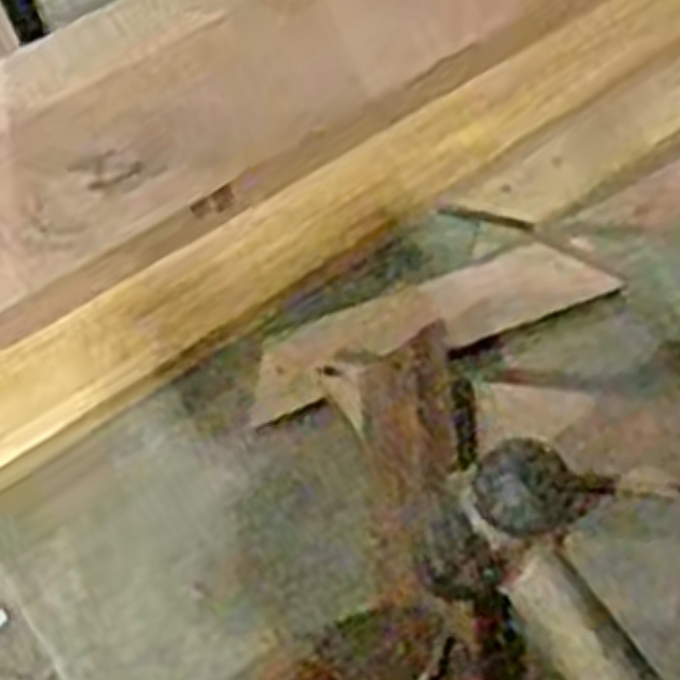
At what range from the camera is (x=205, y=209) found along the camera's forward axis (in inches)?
22.37

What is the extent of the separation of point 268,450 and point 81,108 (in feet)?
0.51

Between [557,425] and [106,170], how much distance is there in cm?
20.3

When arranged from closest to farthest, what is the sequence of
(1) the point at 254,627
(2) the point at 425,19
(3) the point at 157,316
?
1. (1) the point at 254,627
2. (3) the point at 157,316
3. (2) the point at 425,19

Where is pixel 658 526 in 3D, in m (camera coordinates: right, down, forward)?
(0.116, 0.068, 0.522)

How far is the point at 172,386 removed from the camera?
0.56 metres

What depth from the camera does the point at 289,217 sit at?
22.83 inches

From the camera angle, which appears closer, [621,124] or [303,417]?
[303,417]

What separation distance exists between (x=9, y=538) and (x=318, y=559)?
4.56 inches

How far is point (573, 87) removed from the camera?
61.7cm

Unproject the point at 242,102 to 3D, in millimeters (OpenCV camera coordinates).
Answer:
(-41, -99, 585)

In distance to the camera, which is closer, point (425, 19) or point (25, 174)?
point (25, 174)

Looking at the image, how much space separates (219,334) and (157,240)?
0.149ft

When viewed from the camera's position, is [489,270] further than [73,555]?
Yes

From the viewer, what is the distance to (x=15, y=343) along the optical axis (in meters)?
0.54

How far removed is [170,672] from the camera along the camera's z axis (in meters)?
0.50

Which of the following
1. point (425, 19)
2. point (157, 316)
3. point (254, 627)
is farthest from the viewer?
point (425, 19)

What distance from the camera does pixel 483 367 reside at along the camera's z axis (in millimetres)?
565

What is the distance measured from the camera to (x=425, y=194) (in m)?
0.60

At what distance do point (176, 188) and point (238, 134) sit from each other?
0.119 ft

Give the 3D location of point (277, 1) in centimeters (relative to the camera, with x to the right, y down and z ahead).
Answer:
(-2.7, -14.6, 60.7)

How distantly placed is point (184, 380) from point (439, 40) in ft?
0.61

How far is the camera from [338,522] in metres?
0.53
